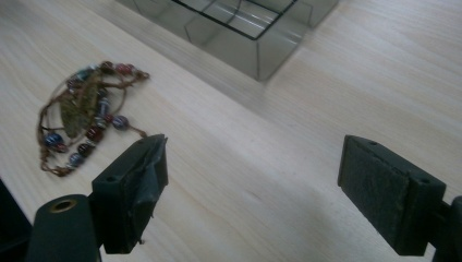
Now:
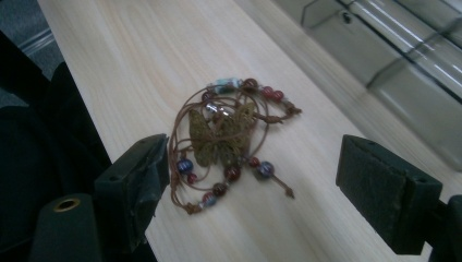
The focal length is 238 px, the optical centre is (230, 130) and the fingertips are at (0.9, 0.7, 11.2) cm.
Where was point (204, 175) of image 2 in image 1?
[73, 143]
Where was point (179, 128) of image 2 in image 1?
[51, 115]
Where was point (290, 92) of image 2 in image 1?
[141, 64]
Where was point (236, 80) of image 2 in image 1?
[94, 64]
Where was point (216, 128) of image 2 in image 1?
[78, 102]
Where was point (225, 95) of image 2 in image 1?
[87, 79]
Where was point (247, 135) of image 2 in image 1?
[101, 101]
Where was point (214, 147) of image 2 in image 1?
[76, 118]
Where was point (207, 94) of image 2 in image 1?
[71, 82]
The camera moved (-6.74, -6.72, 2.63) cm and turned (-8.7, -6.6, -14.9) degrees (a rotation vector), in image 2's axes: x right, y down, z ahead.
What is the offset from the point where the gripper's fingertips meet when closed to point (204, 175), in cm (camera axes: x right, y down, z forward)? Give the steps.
Same point in image 1: (73, 143)
Lens distortion: small
Corrected for the turn = (73, 143) rotated by (8.7, 6.6, 14.9) degrees = (114, 72)
Parallax in y = 72 - 175 = -103 px
Pixels from centre = 72 - 130 = -58 px
Depth = (focal length * move down - pixels from centre * move ahead) / parallax = (238 * (-6.72) - (-58) * 2.63) / (-103) = (-1599.36 - (-152.54)) / (-103) = -1446.82 / (-103) = 14.0 cm
Right of the camera = (x - centre x) * depth / focal length = (204 - 230) * 14.0 / 238 = -1.5 cm
Down from the camera = (y - centre y) * depth / focal length = (175 - 130) * 14.0 / 238 = 2.6 cm
Offset = (right, down, depth) - fingertips = (-1.5, 2.6, 14.0) - (0.9, 0.7, 11.2) = (-2.4, 1.9, 2.8) cm
If I closed now, would that point be between the fingertips? no
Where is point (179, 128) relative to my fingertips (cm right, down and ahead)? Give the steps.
Same point in image 1: (51, 115)
Lens distortion: small
Corrected for the turn = (51, 115) rotated by (8.7, 6.6, 14.9) degrees = (99, 40)
Parallax in y = 40 - 128 = -88 px
Pixels from centre = 40 - 130 = -90 px
Depth = (focal length * move down - pixels from centre * move ahead) / parallax = (238 * (-6.72) - (-90) * 2.63) / (-88) = (-1599.36 - (-236.7)) / (-88) = -1362.66 / (-88) = 15.5 cm
Right of the camera = (x - centre x) * depth / focal length = (179 - 230) * 15.5 / 238 = -3.3 cm
Down from the camera = (y - centre y) * depth / focal length = (128 - 130) * 15.5 / 238 = -0.1 cm
Offset = (right, down, depth) - fingertips = (-3.3, -0.1, 15.5) - (0.9, 0.7, 11.2) = (-4.2, -0.8, 4.3) cm
If I closed now, would that point be between the fingertips? no
